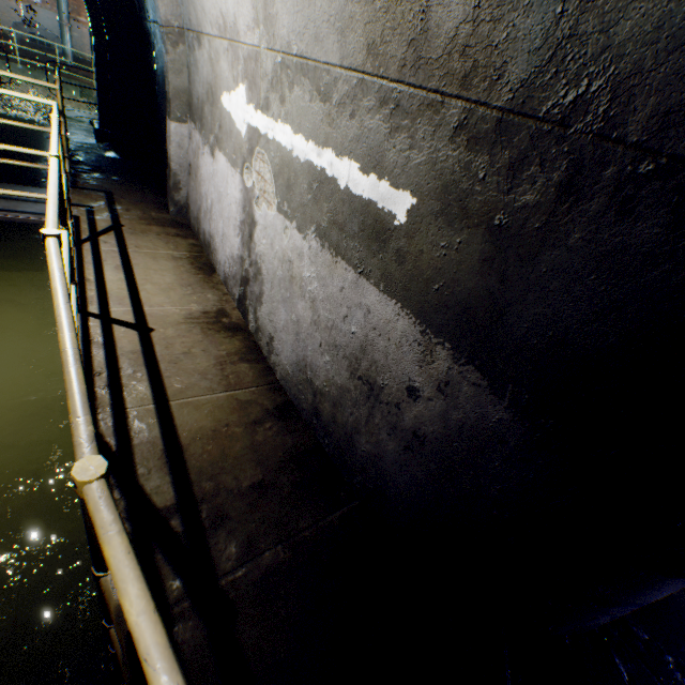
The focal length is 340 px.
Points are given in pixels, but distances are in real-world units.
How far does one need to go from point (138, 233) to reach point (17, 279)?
174cm

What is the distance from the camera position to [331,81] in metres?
1.88

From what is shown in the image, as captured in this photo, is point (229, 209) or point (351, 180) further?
point (229, 209)

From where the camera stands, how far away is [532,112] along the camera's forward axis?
1.12 m

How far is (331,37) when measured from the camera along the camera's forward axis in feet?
5.83

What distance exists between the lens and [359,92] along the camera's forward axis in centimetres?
172

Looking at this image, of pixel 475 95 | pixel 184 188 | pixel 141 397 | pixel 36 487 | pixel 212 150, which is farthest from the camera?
pixel 184 188

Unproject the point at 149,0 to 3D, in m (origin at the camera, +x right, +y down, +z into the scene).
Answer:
(-2.90, -5.12, 5.13)

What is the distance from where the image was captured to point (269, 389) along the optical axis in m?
2.93

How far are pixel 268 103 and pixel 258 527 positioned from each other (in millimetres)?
2952

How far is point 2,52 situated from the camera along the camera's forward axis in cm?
1606

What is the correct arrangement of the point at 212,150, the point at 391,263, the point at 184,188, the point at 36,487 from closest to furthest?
the point at 391,263, the point at 36,487, the point at 212,150, the point at 184,188

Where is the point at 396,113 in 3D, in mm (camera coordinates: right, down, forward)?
(248, -1048, 1570)

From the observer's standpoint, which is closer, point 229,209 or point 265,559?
point 265,559

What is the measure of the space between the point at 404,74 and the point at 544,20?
0.61 metres

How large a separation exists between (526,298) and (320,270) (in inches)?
53.6

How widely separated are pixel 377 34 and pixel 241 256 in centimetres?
237

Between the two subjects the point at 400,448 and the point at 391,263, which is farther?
the point at 400,448

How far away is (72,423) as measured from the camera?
2.93 ft

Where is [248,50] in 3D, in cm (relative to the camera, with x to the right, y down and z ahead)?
(-73, -228, 267)

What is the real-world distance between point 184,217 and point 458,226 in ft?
16.6

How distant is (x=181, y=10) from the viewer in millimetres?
3891

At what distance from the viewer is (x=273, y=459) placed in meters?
2.39
